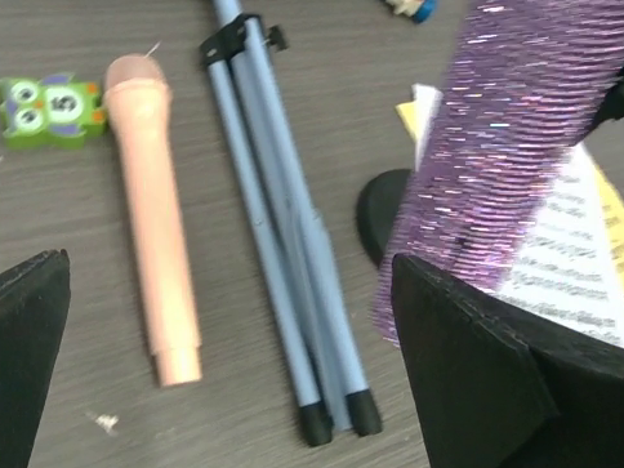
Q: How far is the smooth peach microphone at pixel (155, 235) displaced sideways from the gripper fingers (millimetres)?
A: 51 mm to the left.
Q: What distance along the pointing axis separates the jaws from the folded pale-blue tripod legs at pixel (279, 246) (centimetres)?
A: 15.3 cm.
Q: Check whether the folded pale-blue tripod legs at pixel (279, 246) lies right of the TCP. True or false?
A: True.
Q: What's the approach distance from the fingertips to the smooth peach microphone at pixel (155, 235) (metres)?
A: 0.131 m.
